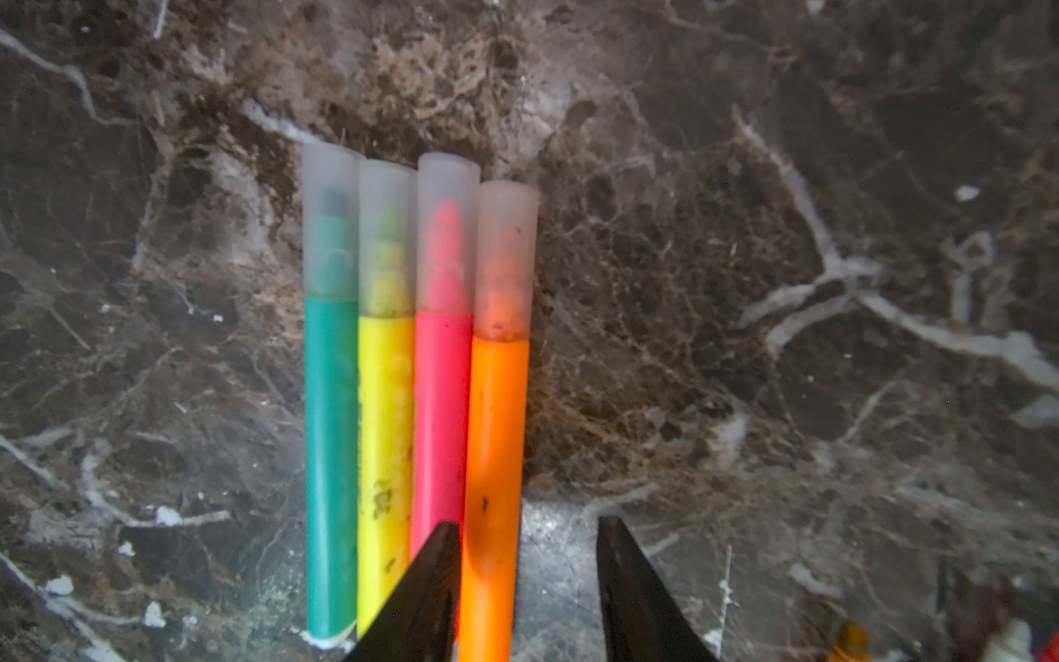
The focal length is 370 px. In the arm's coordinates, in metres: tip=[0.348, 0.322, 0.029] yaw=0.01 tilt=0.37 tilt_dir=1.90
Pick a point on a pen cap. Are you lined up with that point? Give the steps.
Pen cap: pixel (505, 320)
Spot straight below the gripper: (536, 504)
Gap right in the image ≈ -0.006 m
Gap up in the image ≈ 0.053 m
Image right, in the arm's axes = (cos(yaw), sin(yaw)) = (cos(0.01), sin(0.01)) = (1.000, 0.010)
Image up, in the arm's axes = (-sin(yaw), cos(yaw)) = (-0.010, 1.000)
Move = gap right × image right + gap up × image up = -0.006 × (1.000, 0.010) + 0.053 × (-0.010, 1.000) = (-0.007, 0.053) m
Target = tip + move = (0.348, 0.322) + (-0.007, 0.053) = (0.341, 0.375) m
Distance to move = √((-0.007)² + 0.053²) = 0.053 m
Lined up (within 0.02 m)? 0.053 ≥ 0.02, so no
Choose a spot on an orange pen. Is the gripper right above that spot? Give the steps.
Orange pen: pixel (498, 472)
Spot straight below the gripper: (536, 504)
Gap right in the image ≈ -0.009 m
Gap up in the image ≈ 0.016 m
Image right, in the arm's axes = (cos(yaw), sin(yaw)) = (cos(0.01), sin(0.01)) = (1.000, 0.010)
Image up, in the arm's axes = (-sin(yaw), cos(yaw)) = (-0.010, 1.000)
Move = gap right × image right + gap up × image up = -0.009 × (1.000, 0.010) + 0.016 × (-0.010, 1.000) = (-0.009, 0.016) m
Target = tip + move = (0.348, 0.322) + (-0.009, 0.016) = (0.339, 0.338) m
Distance to move = √((-0.009)² + 0.016²) = 0.018 m
Lined up (within 0.02 m)? 0.018 < 0.02, so yes
